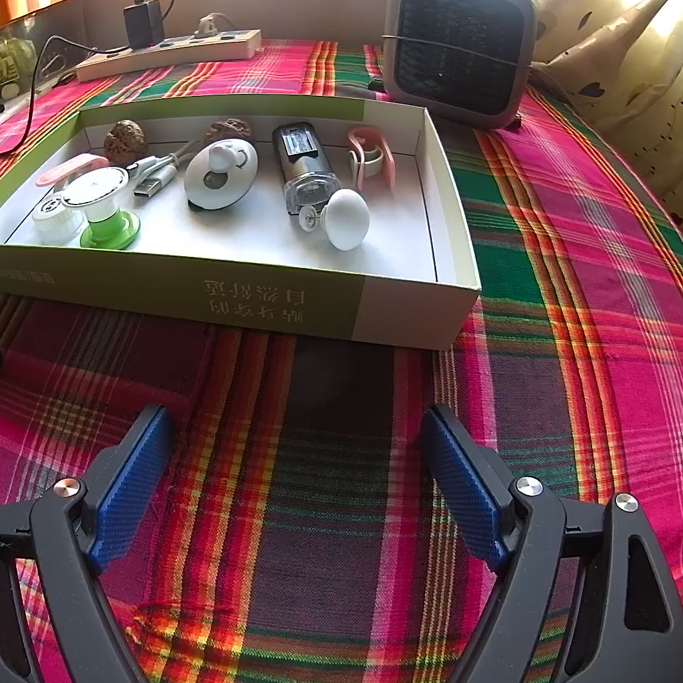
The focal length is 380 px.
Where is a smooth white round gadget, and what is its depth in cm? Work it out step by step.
Pixel: (220, 175)
Endpoints: (185, 192), (256, 156)
Span in the image = √((256 − 185)² + (192 − 156)²) = 80 px
Actual span ≈ 4.0 cm
Depth = focal length × actual span ÷ span in the image = 380 × 4.0 ÷ 80 = 19.0 cm
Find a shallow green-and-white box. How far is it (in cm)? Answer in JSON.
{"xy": [240, 263], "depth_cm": 11.1}
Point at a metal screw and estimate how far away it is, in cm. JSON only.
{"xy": [527, 485], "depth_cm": 6.7}
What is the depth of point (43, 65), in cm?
43.2
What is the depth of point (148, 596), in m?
0.084
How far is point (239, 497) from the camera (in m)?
0.105
